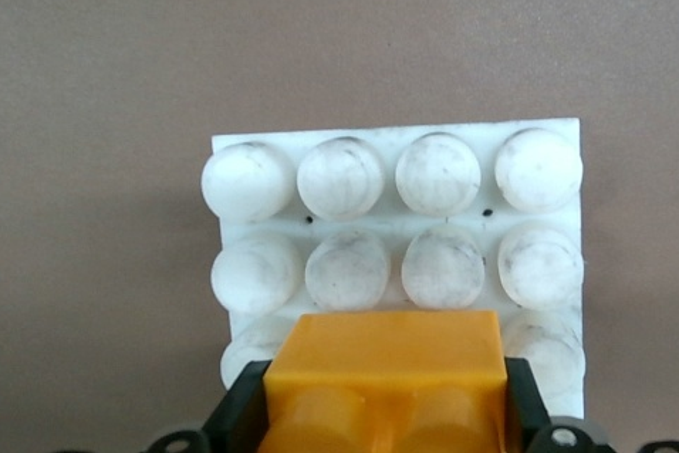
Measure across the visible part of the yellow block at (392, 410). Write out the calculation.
Real span ≈ 6.0 cm
Opposite edges: (267, 410), (506, 410)
Span in pixels = 506 - 267 = 239 px
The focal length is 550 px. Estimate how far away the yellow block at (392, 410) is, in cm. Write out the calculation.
Depth = focal length * real span / span in pixels = 550 * 6.0 / 239 = 13.8 cm
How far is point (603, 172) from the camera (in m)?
0.192
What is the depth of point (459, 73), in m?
0.190
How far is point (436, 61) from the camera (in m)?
0.190
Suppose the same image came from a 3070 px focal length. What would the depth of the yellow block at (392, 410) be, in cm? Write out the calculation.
Depth = focal length * real span / span in pixels = 3070 * 6.0 / 239 = 77.1 cm
